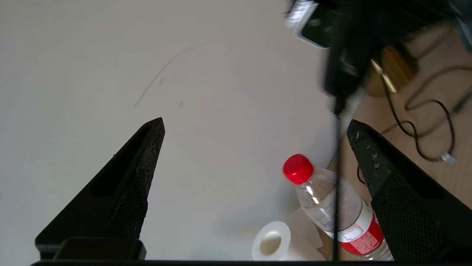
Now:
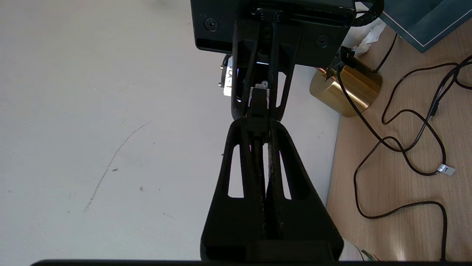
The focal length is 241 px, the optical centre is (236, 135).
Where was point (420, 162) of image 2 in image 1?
[427, 148]
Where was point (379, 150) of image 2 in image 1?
[393, 131]
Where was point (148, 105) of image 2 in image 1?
[198, 31]
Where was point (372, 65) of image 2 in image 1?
[414, 52]
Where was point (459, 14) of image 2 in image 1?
out of view
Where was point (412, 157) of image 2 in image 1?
[422, 143]
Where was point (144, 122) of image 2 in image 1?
[192, 46]
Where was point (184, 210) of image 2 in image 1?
[210, 134]
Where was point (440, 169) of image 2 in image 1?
[444, 158]
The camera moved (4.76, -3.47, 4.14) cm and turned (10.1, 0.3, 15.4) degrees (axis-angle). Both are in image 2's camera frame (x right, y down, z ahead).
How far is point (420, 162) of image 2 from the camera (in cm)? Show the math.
Match in image 1: (427, 148)
Lens distortion: small
Corrected for the turn = (427, 148) rotated by (-10.1, -0.3, -15.4) degrees = (428, 139)
Parallax in y = 139 - 162 = -23 px
Pixels from centre = 139 - 135 = 4 px
Depth = (focal length * move down - pixels from centre * move ahead) / parallax = (241 * (-3.47) - 4 * 4.14) / (-23) = (-836.27 - 16.56) / (-23) = -852.83 / (-23) = 37.1 cm
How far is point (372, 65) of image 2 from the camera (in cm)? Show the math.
Match in image 1: (414, 52)
Lens distortion: small
Corrected for the turn = (414, 52) rotated by (-10.1, -0.3, -15.4) degrees = (381, 56)
Parallax in x = 381 - 372 = 9 px, too small to triangulate
Depth by eye: about 60.2 cm
